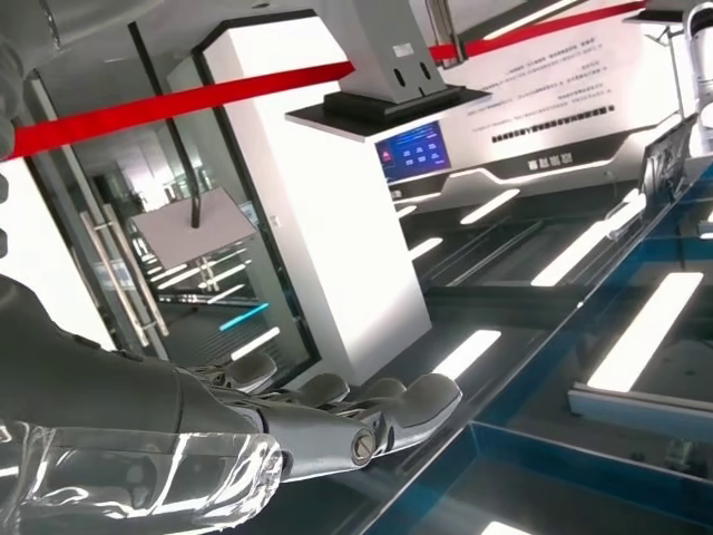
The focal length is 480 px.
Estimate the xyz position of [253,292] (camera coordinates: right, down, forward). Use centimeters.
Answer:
(-82.5, 20.0, 377.5)

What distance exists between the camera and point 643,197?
4.451 meters

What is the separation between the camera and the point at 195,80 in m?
3.556

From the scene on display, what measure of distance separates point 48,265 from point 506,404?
2.646m

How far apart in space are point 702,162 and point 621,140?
2.787 ft

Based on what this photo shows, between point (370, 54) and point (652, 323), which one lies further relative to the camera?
point (652, 323)

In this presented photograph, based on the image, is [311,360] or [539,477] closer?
[539,477]

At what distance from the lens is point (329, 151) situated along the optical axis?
335.3 centimetres

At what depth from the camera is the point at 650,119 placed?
559.8 centimetres

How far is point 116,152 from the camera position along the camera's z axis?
123.77 inches

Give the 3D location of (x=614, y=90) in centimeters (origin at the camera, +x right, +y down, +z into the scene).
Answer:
(295.3, -203.0, 564.2)

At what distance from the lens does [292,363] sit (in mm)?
3753

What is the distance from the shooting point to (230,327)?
3.620 m

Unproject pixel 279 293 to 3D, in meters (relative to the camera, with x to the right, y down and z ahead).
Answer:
(-0.612, 0.206, 3.732)

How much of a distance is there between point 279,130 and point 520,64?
13.955 ft

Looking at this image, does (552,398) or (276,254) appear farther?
(276,254)

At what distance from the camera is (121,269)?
2561 mm

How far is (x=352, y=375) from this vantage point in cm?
355.0

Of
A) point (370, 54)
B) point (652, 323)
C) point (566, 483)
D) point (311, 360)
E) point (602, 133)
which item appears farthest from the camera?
point (602, 133)

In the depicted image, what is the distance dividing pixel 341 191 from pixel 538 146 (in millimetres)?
3969

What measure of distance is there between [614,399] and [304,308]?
6.940 feet

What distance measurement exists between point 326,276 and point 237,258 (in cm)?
79.5

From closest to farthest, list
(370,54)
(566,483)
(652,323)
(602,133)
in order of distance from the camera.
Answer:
(370,54) → (566,483) → (652,323) → (602,133)
